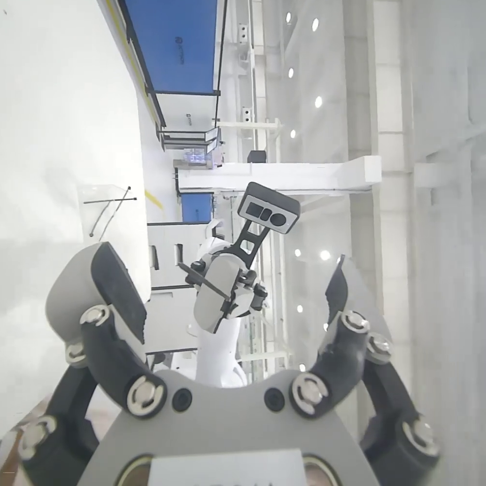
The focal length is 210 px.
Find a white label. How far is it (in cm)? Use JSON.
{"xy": [267, 467], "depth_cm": 4.8}
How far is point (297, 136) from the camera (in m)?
4.276
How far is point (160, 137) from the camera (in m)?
2.740
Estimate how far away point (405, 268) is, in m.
3.022
